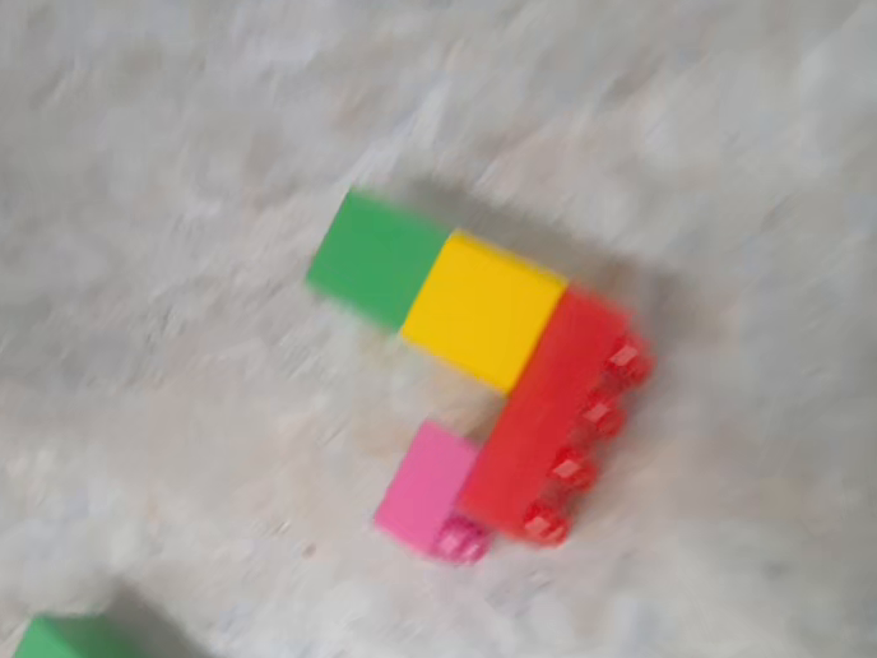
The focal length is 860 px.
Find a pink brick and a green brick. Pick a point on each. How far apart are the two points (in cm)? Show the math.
Pink brick: pixel (421, 518), depth ≈ 23.8 cm
Green brick: pixel (377, 253), depth ≈ 26.0 cm
Offset across the image ≈ 7.2 cm
Depth offset = 26.0 - 23.8 = 2.2 cm
Distance = √(offset across the image² + depth offset²) = √(7.2² + 2.2²) = 7.5 cm
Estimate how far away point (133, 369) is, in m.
0.333
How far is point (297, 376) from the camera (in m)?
0.301
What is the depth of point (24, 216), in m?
0.379
